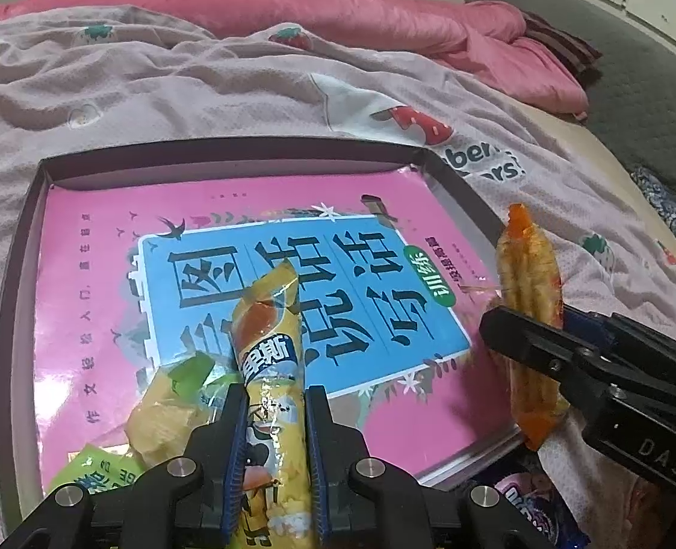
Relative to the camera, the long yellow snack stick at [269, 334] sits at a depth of 4.5 in.
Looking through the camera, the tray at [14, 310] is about 4.4 in away.
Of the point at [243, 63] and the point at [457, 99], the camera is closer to the point at [243, 63].
